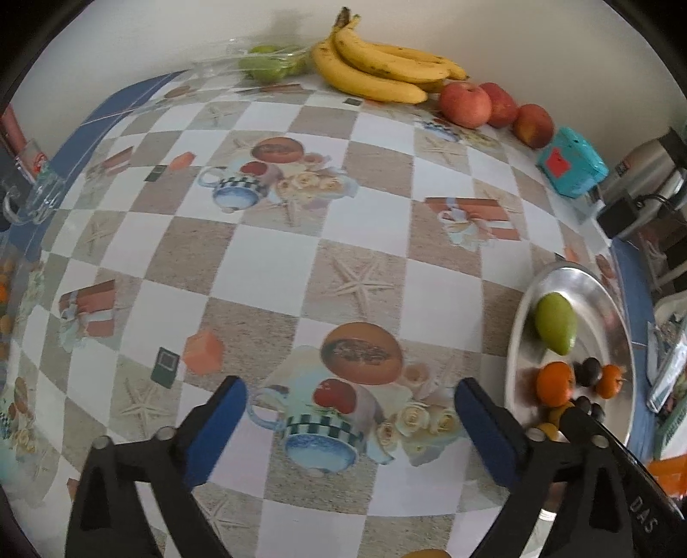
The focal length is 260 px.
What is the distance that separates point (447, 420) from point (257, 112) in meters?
0.348

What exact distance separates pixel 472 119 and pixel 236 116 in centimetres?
28.5

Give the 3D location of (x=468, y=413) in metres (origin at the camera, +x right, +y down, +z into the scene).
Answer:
(0.048, 0.045, 0.092)

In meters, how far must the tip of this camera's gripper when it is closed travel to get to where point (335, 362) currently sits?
0.029

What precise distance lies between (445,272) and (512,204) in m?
0.135

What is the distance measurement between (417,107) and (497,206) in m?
0.180

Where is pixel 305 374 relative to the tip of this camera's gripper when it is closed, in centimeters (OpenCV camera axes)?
(-2.5, 0.9, 2.3)

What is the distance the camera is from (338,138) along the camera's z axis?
22.5 cm

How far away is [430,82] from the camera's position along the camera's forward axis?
0.243 m

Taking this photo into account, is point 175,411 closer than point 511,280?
Yes

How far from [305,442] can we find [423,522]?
3.98 inches

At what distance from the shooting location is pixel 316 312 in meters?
0.168

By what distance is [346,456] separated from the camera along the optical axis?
5.48 inches

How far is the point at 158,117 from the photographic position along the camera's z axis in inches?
8.62

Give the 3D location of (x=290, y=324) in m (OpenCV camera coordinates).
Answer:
(-0.036, 0.014, 0.163)

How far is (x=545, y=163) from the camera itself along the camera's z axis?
26.3 cm

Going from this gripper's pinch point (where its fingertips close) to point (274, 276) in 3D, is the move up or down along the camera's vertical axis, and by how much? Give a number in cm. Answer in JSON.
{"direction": "up", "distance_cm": 5.2}

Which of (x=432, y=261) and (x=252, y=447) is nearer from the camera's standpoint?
(x=252, y=447)

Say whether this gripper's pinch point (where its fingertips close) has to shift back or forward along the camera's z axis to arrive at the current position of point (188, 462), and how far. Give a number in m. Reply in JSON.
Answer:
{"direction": "back", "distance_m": 0.080}

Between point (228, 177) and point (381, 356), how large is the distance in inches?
7.68

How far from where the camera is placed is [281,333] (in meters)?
0.161

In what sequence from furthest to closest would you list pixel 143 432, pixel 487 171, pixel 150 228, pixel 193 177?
pixel 487 171 > pixel 193 177 > pixel 150 228 > pixel 143 432

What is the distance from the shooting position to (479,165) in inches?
9.48

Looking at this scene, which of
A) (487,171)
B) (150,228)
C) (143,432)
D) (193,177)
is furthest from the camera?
(487,171)

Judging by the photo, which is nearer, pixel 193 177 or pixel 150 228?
pixel 150 228

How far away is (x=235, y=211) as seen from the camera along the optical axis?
18.7cm

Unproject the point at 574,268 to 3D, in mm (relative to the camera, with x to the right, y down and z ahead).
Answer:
(207, -31, 174)
